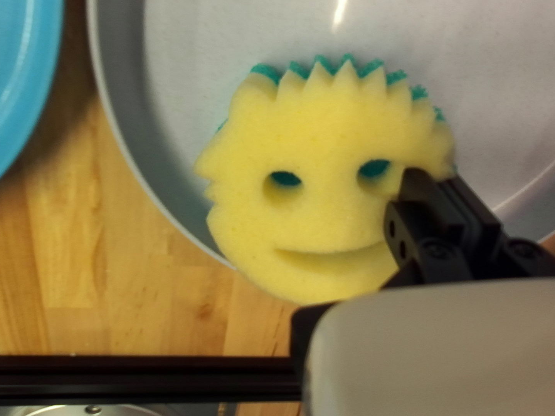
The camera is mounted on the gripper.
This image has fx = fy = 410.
> From this vantage point, how far off is the green-backed yellow smiley sponge at 320,212? I need it in millimeters.
Around 158 millimeters.
> camera-to-spot at pixel 237,282 minus camera-to-spot at pixel 364,292? I need it in millimeters.
Around 65 millimeters.
> how far the spot at pixel 216,306 from the round grey plate at 528,62
I need it in millimeters.
Around 204 millimeters.
> Is the camera closer to the spot at pixel 406,85 than to the round grey plate at 528,62?
Yes.
> From the camera's viewpoint, is the spot at pixel 433,197 closer in than the spot at pixel 216,306?
Yes.
> Tell me how far into the scene the spot at pixel 195,76 sits, measured from the camera. I need it in millimeters.
Around 171 millimeters.
